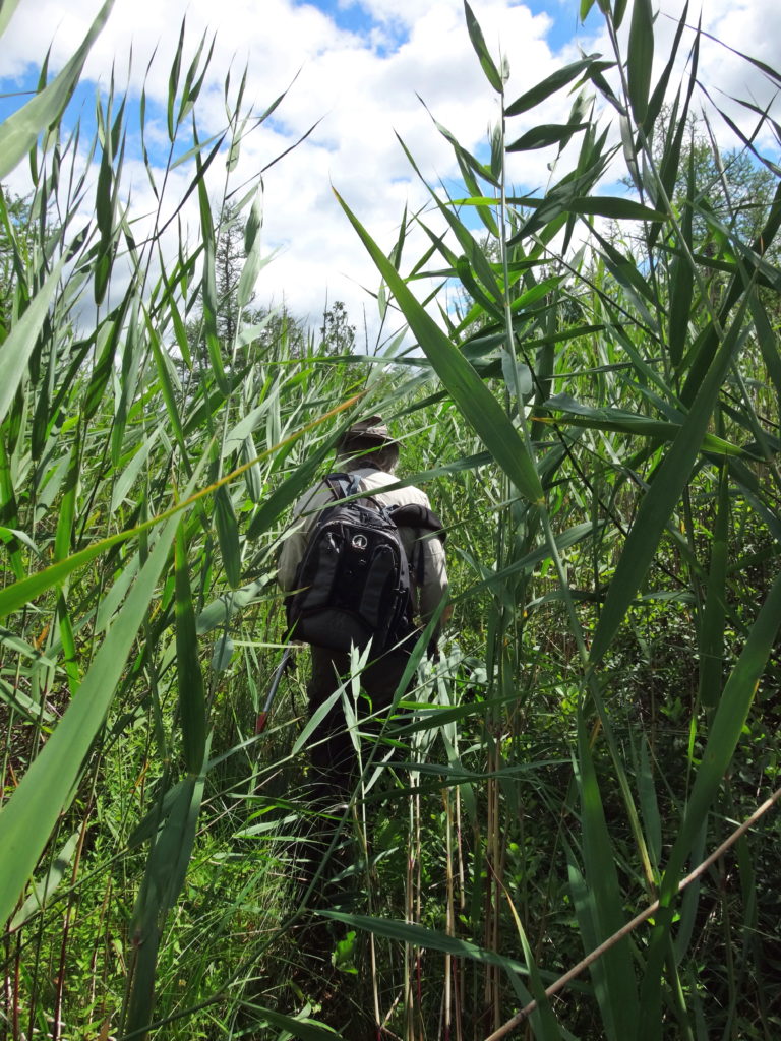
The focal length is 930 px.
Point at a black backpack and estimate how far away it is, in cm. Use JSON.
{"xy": [356, 571], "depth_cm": 266.6}
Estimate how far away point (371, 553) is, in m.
2.660
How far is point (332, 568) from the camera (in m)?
2.646
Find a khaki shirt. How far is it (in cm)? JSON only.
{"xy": [408, 536], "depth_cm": 298.0}
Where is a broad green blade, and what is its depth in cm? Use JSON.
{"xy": [664, 494], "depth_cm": 113.5}
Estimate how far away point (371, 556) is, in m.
2.658
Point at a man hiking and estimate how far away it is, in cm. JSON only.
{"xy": [359, 577], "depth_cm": 266.7}
